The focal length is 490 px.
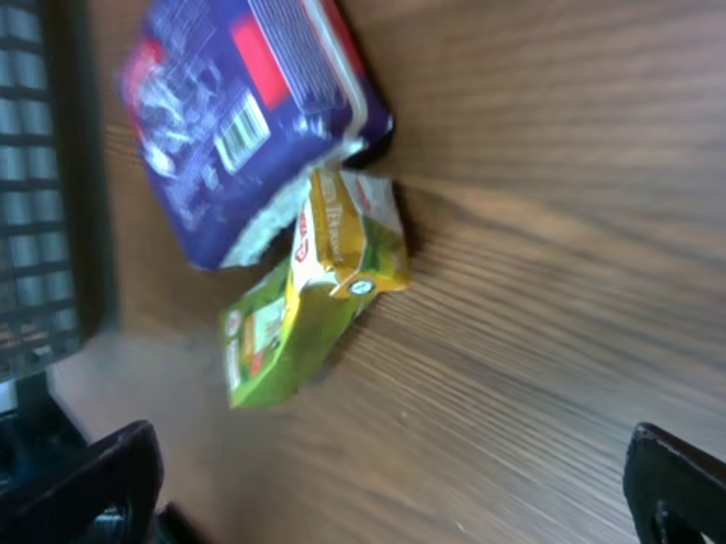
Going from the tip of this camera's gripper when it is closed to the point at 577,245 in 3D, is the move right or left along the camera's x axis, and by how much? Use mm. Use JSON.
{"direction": "right", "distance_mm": 71}

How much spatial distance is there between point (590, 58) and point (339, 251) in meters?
0.107

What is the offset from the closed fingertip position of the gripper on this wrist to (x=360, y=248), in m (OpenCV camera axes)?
(-0.006, -0.043, 0.089)

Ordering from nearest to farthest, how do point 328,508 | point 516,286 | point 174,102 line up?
1. point 516,286
2. point 174,102
3. point 328,508

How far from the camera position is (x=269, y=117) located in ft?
0.632

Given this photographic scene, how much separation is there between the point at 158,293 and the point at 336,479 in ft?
0.748

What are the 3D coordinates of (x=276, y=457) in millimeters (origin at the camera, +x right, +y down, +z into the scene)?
(-59, 126, 338)

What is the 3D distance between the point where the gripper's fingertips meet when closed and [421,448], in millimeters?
157

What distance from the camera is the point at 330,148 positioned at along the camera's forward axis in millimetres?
201

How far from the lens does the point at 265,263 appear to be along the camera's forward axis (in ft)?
1.001

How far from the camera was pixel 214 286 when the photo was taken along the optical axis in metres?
0.355

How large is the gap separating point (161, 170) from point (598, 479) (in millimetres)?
242

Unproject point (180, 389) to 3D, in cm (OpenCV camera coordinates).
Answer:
(-15.4, 9.9, 42.5)

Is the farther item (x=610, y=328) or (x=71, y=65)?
(x=71, y=65)

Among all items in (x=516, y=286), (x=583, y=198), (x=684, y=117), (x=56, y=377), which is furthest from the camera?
(x=56, y=377)

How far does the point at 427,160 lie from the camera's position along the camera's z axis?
0.209 m

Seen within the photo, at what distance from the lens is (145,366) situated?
18.51 inches

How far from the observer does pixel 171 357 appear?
0.426 meters

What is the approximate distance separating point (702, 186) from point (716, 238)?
0.016m

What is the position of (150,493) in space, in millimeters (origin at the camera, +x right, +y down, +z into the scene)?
(-40, 42, 94)

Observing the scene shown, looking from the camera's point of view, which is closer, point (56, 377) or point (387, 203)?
point (387, 203)

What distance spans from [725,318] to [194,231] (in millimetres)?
225

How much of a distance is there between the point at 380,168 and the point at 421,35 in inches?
2.32

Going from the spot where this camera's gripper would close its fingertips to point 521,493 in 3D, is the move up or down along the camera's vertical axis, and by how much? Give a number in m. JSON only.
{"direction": "down", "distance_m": 0.060}

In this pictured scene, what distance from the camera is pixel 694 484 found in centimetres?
7.1

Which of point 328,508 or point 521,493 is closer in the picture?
point 521,493

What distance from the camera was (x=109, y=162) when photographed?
0.445 metres
